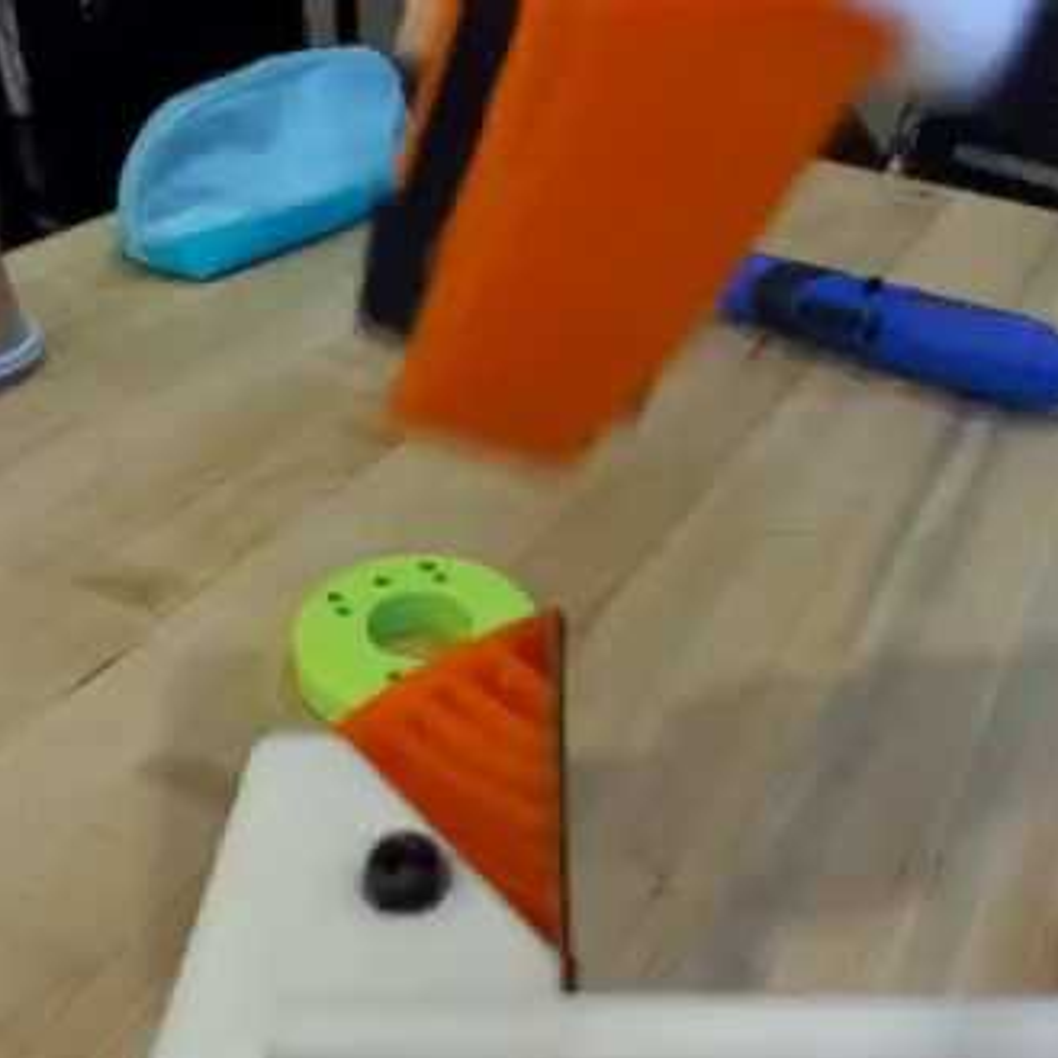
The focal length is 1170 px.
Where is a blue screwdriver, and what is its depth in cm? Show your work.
Location: (979, 352)
Opposite edges: (911, 377), (932, 296)
Span in the image = √((932 - 911)² + (377 - 296)²) = 84 px
Physical span ≈ 4.2 cm
Distance = focal length · physical span / span in the image = 1170 · 4.2 / 84 = 58.5 cm
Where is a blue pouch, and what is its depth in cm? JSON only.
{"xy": [262, 155], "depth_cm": 69.2}
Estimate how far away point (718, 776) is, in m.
0.392
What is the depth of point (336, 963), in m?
0.138
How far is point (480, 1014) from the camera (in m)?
0.124
